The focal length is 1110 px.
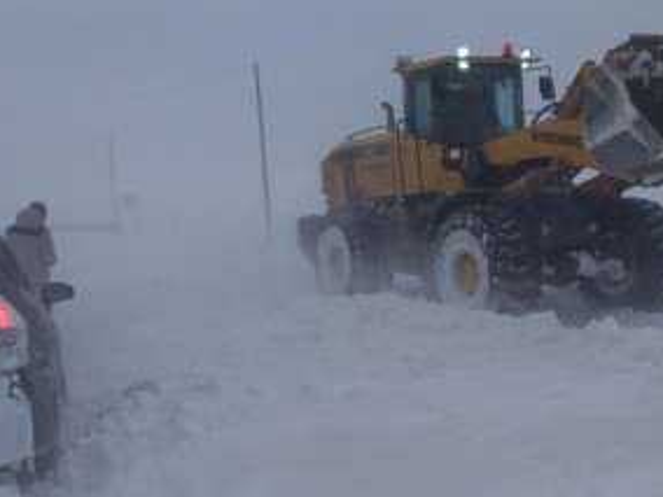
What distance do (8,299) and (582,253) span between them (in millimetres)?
6450

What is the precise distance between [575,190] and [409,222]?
7.49 ft

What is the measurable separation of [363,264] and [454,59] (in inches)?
103

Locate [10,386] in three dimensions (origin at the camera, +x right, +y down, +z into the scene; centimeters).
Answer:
(-165, 71, 576)

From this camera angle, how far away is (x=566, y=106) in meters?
10.1

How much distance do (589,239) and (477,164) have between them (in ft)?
5.28

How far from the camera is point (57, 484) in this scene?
615cm

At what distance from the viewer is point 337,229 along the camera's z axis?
1352cm

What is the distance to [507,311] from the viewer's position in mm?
10139

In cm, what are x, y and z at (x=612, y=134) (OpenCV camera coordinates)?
(242, -98, 942)

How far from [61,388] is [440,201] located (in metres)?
5.32

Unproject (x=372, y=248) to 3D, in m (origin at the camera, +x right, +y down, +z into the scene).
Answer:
(0.49, 0.00, 13.00)

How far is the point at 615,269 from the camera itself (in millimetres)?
11174

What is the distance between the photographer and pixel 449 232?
11.0m

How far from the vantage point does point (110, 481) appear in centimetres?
606

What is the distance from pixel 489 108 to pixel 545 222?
2.34 m

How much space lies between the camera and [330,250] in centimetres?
1379

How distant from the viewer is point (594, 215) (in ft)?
36.3
